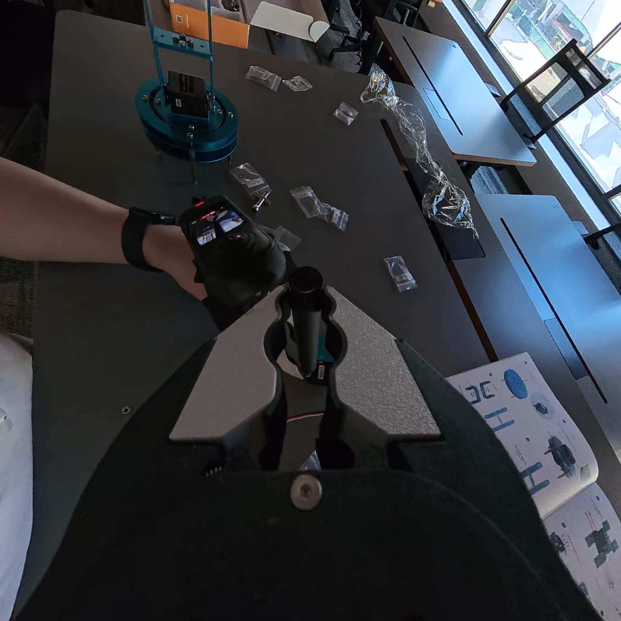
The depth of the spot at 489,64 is 301.9 cm.
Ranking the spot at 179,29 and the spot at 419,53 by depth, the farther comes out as the spot at 419,53.
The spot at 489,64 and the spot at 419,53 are 222.0 cm apart.
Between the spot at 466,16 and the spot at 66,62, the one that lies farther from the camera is the spot at 466,16.
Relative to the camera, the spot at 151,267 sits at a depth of 25.7 cm.
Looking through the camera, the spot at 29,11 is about 115.5 cm away.
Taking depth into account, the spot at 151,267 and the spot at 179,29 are 132.7 cm apart.
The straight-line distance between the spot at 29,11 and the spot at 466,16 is 455.7 cm.
